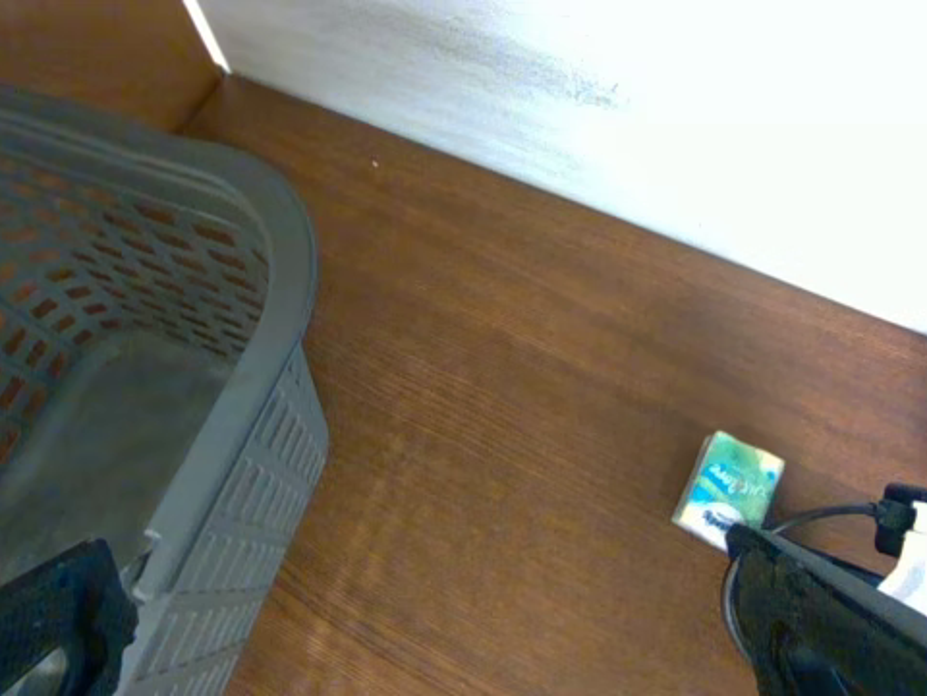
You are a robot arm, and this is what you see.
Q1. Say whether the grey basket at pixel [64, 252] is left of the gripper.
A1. Yes

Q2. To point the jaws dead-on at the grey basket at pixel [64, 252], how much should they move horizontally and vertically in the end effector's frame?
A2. Left: 25.6 cm; down: 5.7 cm

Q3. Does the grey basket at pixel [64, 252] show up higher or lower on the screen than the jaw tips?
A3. Higher

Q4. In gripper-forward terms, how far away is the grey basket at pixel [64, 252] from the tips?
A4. About 34.5 cm

